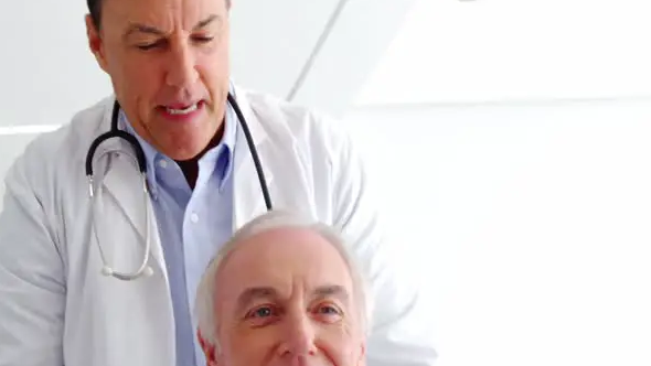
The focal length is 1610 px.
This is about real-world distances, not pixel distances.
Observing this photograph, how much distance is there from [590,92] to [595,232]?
537 millimetres

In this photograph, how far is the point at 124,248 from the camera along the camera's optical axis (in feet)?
6.63

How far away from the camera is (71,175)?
2068 millimetres

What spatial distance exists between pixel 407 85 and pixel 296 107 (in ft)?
12.1

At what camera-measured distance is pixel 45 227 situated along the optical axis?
2.05 m

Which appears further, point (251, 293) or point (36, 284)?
point (36, 284)

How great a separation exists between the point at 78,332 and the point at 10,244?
5.8 inches

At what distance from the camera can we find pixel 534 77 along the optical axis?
5905mm

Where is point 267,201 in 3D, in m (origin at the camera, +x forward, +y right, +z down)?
(2.06, -0.07, 0.02)

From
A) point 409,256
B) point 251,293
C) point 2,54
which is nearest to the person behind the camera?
point 251,293

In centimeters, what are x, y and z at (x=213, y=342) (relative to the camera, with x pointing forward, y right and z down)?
(177, -12, 18)

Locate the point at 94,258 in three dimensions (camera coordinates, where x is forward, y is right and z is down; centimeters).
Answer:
(202, -29, 10)

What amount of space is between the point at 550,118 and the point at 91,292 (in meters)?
4.32

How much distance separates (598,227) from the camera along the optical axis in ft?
20.1

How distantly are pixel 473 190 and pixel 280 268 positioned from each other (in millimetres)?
4306

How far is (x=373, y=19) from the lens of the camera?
14.6 feet

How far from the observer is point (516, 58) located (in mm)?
5716

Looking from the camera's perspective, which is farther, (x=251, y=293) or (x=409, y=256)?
(x=409, y=256)

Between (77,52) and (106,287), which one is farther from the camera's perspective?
(77,52)

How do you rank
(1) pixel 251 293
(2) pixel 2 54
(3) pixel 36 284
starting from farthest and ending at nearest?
(2) pixel 2 54 → (3) pixel 36 284 → (1) pixel 251 293

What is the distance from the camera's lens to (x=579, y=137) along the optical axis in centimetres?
618

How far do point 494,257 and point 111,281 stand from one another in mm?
4079

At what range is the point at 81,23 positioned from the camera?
166 inches
